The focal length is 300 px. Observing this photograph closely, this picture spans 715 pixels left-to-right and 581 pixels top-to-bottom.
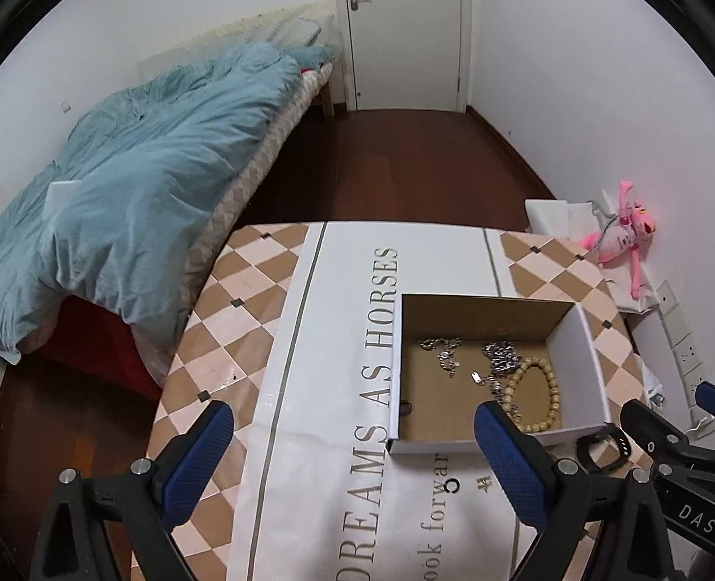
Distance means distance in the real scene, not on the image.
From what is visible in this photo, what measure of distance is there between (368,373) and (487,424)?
191mm

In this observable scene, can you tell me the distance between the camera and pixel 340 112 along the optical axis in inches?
81.59

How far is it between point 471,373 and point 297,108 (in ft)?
3.606

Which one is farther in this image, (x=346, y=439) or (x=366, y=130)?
(x=366, y=130)

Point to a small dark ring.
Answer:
(404, 405)

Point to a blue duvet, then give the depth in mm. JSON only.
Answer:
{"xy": [129, 204], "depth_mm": 299}

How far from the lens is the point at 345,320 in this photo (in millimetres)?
319

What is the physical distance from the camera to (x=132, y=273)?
0.289m

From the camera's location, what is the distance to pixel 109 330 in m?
0.350

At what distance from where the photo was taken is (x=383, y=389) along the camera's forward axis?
0.880 feet

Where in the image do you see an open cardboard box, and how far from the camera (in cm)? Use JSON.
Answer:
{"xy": [589, 361], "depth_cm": 20.1}

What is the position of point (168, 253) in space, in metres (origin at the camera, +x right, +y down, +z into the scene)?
(-0.241, -0.053, 0.329)

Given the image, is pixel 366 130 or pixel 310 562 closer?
pixel 310 562

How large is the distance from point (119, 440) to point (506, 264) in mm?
1085

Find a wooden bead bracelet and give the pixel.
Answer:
(538, 394)

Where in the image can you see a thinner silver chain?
[443, 356]

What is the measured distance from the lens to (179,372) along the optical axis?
0.936 feet

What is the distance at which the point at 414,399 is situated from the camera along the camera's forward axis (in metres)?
0.259

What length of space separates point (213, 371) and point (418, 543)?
0.261 meters

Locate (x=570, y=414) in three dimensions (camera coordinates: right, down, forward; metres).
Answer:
(0.204, 0.112, 0.216)

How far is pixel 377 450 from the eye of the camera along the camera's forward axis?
0.761ft

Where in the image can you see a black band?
[599, 451]
